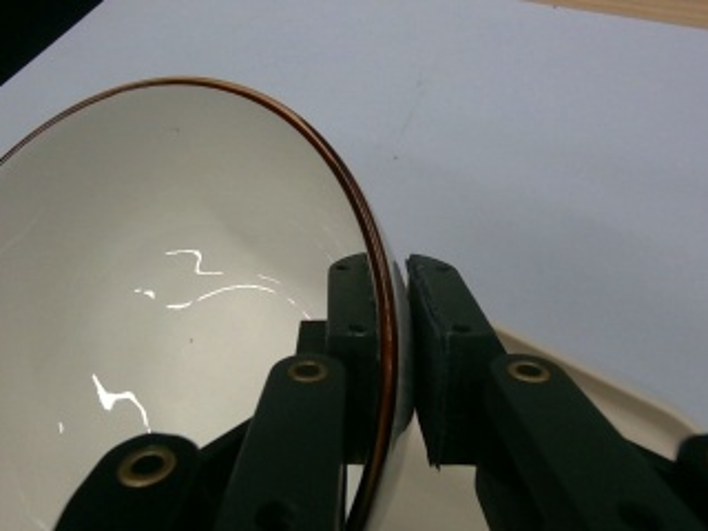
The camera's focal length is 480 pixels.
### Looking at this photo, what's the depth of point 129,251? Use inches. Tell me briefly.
Looking through the camera, point 129,251 is about 6.3 in away.

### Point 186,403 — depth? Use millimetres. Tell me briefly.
Relative to the camera, point 186,403 sits at a depth of 164 mm.

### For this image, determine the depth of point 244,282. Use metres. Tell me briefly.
The z-distance from the camera to point 244,282 is 0.161 m.

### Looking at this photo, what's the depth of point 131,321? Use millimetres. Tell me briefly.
Point 131,321 appears at a camera distance of 163 mm.

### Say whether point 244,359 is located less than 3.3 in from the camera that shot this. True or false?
False

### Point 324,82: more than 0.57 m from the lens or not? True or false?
False

